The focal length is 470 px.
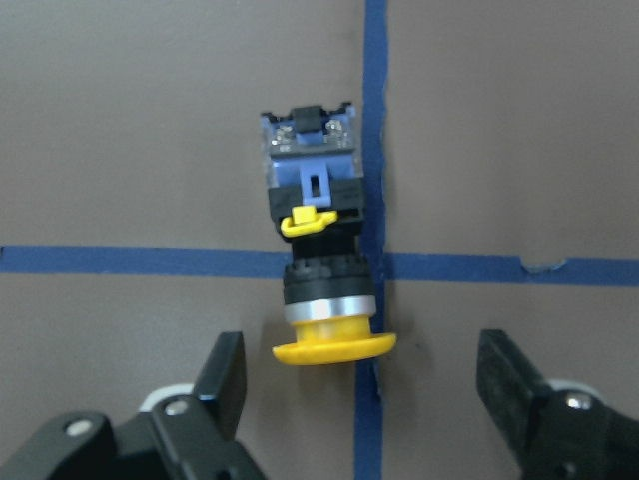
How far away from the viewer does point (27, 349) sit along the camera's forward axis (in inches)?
6.57

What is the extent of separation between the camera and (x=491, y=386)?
13.4 cm

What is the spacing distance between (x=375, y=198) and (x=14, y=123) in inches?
5.68

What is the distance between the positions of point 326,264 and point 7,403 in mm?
126

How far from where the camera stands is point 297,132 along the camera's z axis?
0.141 metres

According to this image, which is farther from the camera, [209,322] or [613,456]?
[209,322]

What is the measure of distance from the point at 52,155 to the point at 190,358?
0.095 m

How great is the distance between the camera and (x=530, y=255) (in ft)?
0.556

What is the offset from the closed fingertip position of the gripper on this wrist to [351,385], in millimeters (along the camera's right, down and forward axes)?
(-3, 12, 3)

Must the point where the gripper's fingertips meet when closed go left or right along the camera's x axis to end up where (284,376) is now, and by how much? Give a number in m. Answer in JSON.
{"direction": "left", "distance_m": 0.027}

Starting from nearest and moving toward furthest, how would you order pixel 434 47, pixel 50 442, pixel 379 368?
pixel 50 442
pixel 379 368
pixel 434 47

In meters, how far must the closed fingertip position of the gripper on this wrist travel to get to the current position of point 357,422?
0.024

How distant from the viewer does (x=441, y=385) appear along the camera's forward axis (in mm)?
162

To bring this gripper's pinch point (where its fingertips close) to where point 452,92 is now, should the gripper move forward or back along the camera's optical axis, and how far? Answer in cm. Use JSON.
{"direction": "forward", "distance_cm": 2.2}

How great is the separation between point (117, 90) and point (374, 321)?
134 mm

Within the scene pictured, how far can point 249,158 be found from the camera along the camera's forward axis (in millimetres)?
178

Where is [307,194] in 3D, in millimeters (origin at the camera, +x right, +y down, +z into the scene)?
(-6, -13, 137)

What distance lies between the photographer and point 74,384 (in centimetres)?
16.5

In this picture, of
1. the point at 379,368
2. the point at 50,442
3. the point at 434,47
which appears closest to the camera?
the point at 50,442

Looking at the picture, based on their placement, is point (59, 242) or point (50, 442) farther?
point (59, 242)

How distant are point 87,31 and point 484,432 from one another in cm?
21.5

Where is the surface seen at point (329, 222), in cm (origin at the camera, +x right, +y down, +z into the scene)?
(0.1, -0.5, 13.5)

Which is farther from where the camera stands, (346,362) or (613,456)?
(346,362)

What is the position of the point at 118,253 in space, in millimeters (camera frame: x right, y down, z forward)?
(-77, 6, 172)

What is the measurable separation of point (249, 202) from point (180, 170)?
0.030m

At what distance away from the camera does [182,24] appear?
7.41 inches

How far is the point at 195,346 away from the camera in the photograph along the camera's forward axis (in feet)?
0.544
